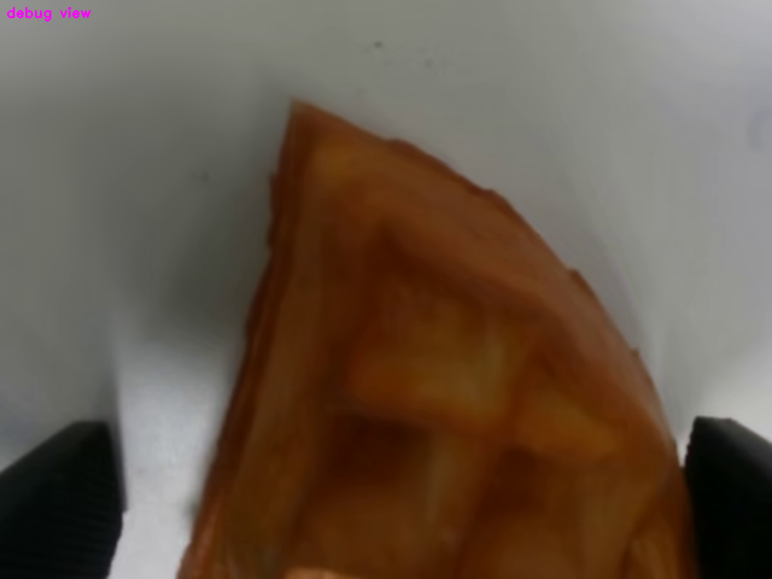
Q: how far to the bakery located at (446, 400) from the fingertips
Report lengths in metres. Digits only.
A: 0.030
